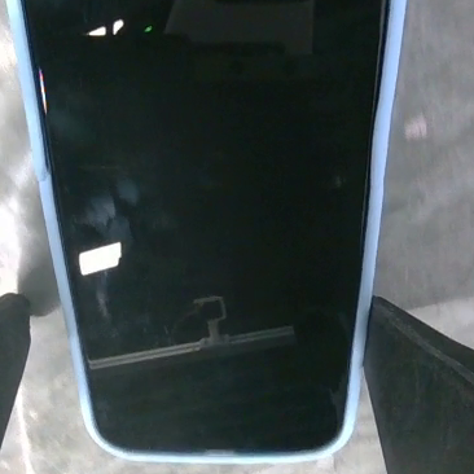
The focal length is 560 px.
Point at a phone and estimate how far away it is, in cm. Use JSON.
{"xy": [207, 48], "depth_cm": 11.6}
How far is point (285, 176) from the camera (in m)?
0.13
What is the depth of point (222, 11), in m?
0.11
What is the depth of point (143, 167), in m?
0.13
